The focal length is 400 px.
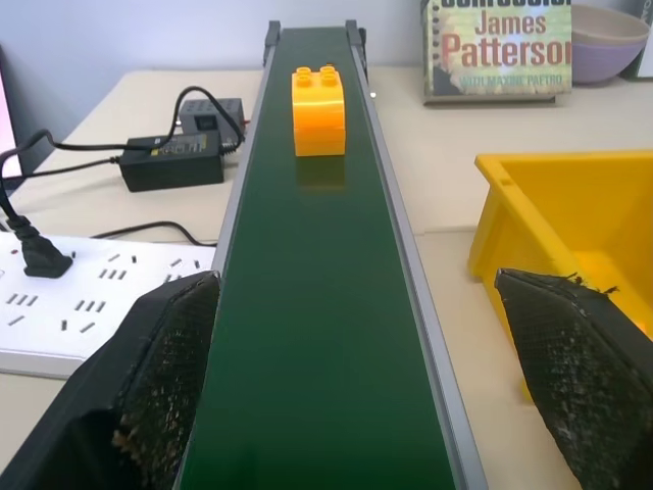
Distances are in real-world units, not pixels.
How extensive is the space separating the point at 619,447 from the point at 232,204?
20.0 cm

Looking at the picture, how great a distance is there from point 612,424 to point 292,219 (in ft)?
0.57

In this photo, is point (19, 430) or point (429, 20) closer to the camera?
point (19, 430)

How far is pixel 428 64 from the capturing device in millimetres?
478

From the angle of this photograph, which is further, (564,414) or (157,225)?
(157,225)

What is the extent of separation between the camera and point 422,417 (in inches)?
5.27

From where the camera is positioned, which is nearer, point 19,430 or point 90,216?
point 19,430

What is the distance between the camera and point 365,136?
11.33 inches

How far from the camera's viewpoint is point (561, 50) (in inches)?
18.58

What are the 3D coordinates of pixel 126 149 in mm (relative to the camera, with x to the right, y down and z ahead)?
(-177, -86, 355)

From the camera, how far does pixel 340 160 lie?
26.4 centimetres

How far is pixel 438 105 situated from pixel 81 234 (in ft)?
1.37

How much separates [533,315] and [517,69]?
0.48m

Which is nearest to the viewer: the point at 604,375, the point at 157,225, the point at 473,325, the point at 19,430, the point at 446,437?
the point at 604,375

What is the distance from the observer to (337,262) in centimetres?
19.2

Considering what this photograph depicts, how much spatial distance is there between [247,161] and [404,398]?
0.18 meters

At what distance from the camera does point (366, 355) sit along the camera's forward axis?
15.3cm

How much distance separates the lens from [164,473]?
0.222 ft

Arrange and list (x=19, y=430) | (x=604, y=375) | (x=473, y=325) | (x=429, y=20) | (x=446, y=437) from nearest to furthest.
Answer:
(x=604, y=375) < (x=446, y=437) < (x=19, y=430) < (x=473, y=325) < (x=429, y=20)

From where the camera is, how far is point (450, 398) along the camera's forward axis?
5.41 inches

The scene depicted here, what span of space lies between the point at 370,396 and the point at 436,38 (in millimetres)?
463

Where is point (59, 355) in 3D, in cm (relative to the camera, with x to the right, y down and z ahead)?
(-13.8, 5.7, 20.7)

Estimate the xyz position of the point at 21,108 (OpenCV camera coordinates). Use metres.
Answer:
(-0.509, -0.231, 0.668)
